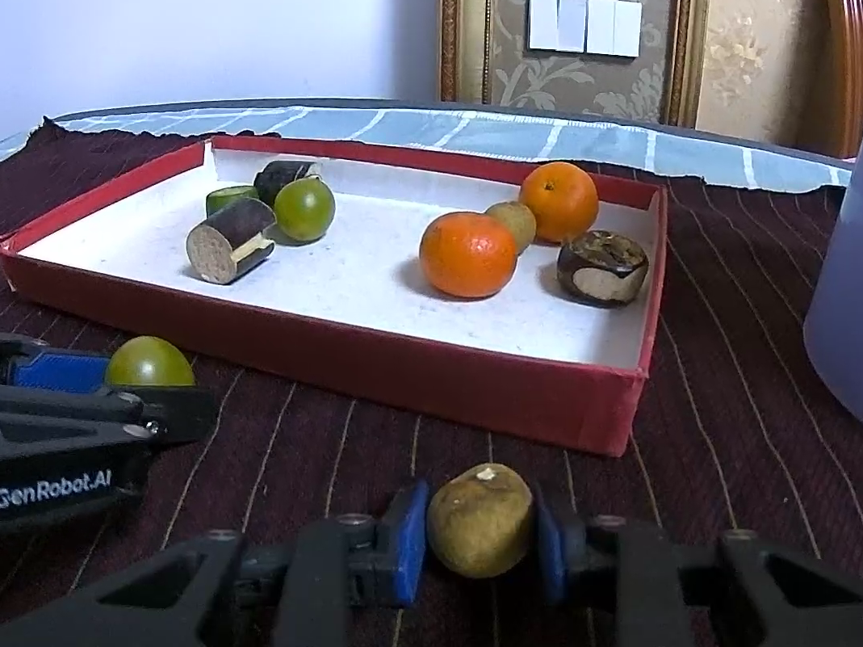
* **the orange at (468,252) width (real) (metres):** 0.042
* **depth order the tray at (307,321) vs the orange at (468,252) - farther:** orange
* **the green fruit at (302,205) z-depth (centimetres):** 30.0
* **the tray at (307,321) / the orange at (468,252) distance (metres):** 0.085
